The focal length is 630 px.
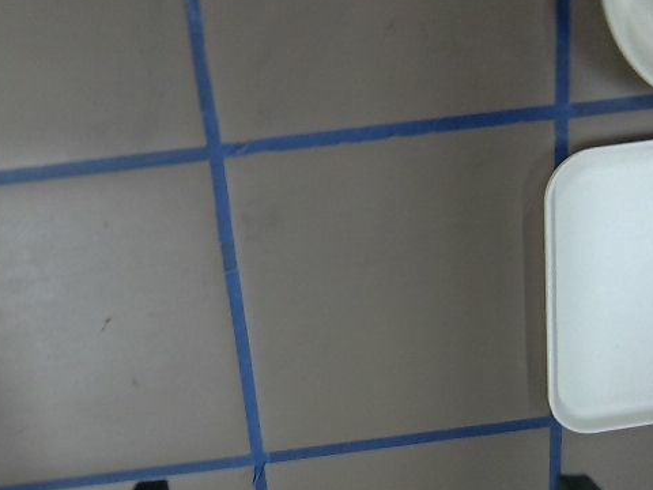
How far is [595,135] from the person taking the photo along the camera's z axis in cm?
44.1

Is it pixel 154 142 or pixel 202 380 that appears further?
pixel 202 380

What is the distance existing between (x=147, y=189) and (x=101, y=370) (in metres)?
0.142

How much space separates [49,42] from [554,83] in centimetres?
32.8

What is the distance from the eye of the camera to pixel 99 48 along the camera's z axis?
40.1cm

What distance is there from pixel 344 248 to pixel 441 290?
0.079m

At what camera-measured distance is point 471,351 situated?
1.570 ft

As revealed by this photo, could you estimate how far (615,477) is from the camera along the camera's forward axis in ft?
1.703

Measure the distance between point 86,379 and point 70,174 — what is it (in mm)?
152

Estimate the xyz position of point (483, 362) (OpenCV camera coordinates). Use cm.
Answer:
(11.9, 9.0, 48.2)

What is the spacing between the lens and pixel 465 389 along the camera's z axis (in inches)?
19.18

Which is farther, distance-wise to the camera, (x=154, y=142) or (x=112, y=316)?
(x=112, y=316)

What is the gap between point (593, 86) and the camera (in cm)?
43.2

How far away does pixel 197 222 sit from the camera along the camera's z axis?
0.436 meters

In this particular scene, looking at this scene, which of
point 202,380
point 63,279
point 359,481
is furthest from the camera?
point 359,481

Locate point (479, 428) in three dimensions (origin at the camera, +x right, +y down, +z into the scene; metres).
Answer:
(0.120, 0.144, 0.497)

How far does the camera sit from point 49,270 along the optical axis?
43.7cm

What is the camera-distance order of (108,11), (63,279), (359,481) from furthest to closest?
(359,481)
(63,279)
(108,11)

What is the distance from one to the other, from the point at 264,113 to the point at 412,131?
0.100 meters

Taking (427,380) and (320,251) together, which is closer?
(320,251)

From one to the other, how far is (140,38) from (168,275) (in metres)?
0.158

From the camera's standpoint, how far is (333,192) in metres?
0.438

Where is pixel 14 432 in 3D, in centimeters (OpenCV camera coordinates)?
(-23.6, 14.1, 46.9)
